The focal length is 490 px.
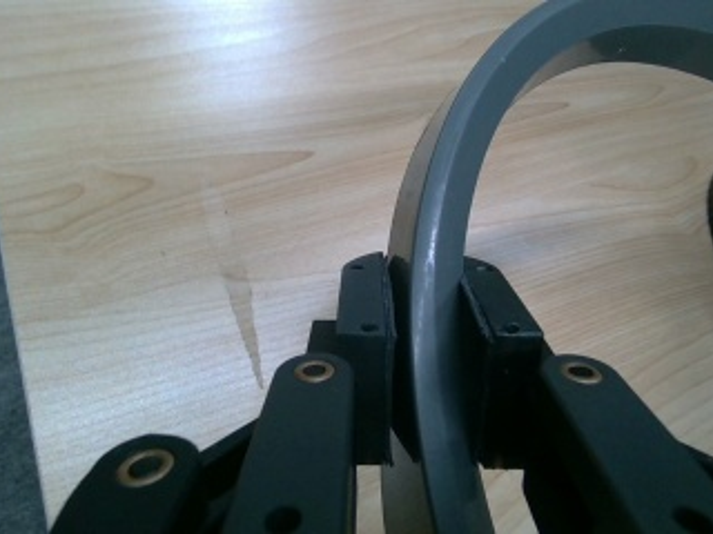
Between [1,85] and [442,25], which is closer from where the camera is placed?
[1,85]

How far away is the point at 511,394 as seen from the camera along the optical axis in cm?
7.4

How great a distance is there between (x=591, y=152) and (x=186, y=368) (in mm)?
252

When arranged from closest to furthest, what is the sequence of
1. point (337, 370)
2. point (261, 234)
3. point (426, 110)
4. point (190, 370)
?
1. point (337, 370)
2. point (190, 370)
3. point (261, 234)
4. point (426, 110)

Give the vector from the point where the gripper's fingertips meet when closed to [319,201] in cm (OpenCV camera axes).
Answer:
(-3.0, -3.7, 10.7)

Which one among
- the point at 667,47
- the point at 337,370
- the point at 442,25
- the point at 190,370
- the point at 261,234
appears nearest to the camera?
the point at 337,370

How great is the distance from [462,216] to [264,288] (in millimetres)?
120

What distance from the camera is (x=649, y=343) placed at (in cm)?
23.1

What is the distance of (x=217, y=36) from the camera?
0.820 ft

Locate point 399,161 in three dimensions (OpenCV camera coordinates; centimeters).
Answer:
(2.2, -5.3, 24.3)

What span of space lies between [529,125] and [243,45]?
6.51 inches

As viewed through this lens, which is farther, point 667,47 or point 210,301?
point 210,301

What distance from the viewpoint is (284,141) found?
23.0 centimetres

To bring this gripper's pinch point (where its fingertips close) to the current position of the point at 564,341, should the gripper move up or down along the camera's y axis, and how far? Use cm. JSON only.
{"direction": "down", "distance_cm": 2.7}

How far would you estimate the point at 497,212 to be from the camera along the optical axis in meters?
0.244

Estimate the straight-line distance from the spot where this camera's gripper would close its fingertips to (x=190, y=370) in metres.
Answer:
0.100

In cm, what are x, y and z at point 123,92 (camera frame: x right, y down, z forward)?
(-10.5, -7.9, 22.0)

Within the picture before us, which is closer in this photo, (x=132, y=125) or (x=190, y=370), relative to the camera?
(x=190, y=370)

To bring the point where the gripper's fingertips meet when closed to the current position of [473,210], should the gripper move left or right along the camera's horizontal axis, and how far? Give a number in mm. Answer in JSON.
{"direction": "right", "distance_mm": 45}

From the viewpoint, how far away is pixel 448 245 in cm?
8.9

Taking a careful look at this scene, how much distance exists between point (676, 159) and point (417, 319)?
305mm

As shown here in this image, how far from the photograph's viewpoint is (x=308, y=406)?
6.3 centimetres

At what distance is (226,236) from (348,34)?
15.1cm

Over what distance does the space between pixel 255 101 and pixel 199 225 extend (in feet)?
0.246

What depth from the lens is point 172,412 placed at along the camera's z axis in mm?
168

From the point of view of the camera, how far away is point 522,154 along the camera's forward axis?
0.268 metres

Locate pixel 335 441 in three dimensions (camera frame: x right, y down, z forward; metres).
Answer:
(-0.002, 0.021, 0.057)
